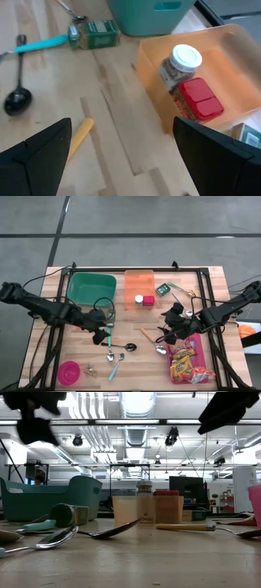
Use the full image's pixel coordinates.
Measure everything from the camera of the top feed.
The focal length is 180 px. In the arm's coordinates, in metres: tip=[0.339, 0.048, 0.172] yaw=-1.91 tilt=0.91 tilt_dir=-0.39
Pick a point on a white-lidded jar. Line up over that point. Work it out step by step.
White-lidded jar: at (178, 65)
Going straight down, the gripper lands at: (109, 173)
Error right in the picture ≈ 0.091 m
Error up in the picture ≈ 0.130 m
Picture right, in the arm's axes = (cos(yaw), sin(yaw)) = (cos(-1.91), sin(-1.91)) = (-0.333, -0.943)
Picture up, in the arm's axes = (-sin(yaw), cos(yaw)) = (0.943, -0.333)
Move = error right · picture right + error up · picture up = 0.091 · (-0.333, -0.943) + 0.130 · (0.943, -0.333) = (0.092, -0.129) m
Goal = tip + move = (0.339, 0.048) + (0.092, -0.129) = (0.431, -0.081) m
Distance to move = √(0.092² + (-0.129)²) = 0.158 m
Already lined up (within 0.02 m)? 0.158 ≥ 0.02, so no
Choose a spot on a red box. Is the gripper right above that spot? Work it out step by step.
Red box: at (200, 101)
Going straight down, the gripper lands at: (109, 173)
Error right in the picture ≈ 0.124 m
Error up in the picture ≈ 0.085 m
Picture right, in the arm's axes = (cos(yaw), sin(yaw)) = (cos(-1.91), sin(-1.91)) = (-0.333, -0.943)
Picture up, in the arm's axes = (-sin(yaw), cos(yaw)) = (0.943, -0.333)
Move = error right · picture right + error up · picture up = 0.124 · (-0.333, -0.943) + 0.085 · (0.943, -0.333) = (0.039, -0.145) m
Goal = tip + move = (0.339, 0.048) + (0.039, -0.145) = (0.378, -0.097) m
Distance to move = √(0.039² + (-0.145)²) = 0.150 m
Lined up (within 0.02 m)? 0.150 ≥ 0.02, so no
